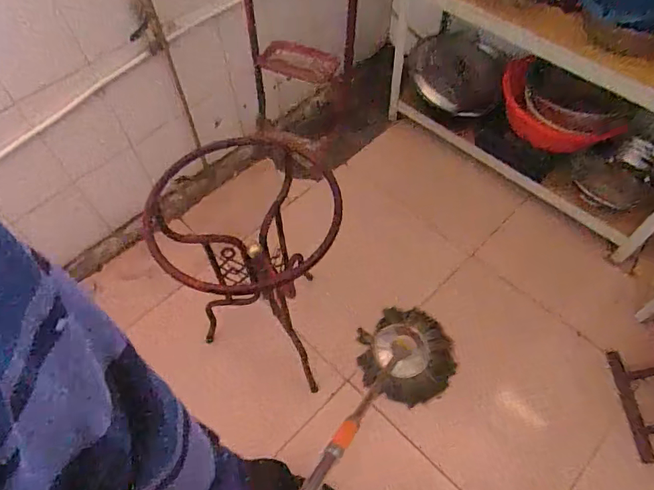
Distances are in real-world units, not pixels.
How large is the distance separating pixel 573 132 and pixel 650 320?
60.2 cm

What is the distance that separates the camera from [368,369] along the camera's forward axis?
1359 millimetres

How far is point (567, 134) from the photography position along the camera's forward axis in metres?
1.481

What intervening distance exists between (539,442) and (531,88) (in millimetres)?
1081

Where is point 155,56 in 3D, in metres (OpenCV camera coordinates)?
(-0.472, -0.518, 1.274)

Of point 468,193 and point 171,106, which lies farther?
point 468,193

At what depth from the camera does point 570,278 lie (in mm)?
1508

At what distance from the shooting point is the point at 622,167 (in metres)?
1.409

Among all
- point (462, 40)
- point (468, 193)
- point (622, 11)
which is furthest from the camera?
point (468, 193)

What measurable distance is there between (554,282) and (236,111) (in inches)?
47.70

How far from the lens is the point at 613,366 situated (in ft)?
4.448

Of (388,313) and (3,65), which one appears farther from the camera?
(388,313)

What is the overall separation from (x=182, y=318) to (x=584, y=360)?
1.241 m

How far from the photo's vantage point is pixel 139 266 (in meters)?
1.552

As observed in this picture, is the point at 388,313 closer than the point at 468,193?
Yes

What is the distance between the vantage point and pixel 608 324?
4.605ft

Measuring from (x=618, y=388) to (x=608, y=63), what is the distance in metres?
0.913

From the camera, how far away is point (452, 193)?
1770 millimetres

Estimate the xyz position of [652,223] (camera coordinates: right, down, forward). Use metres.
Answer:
(0.961, -0.064, 1.367)

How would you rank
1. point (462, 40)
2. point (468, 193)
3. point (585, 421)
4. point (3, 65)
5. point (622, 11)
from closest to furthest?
point (3, 65)
point (622, 11)
point (585, 421)
point (462, 40)
point (468, 193)

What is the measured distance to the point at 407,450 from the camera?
127.7 centimetres

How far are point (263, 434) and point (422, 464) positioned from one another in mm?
445

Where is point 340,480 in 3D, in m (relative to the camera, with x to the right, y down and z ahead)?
(0.037, 0.659, 1.297)
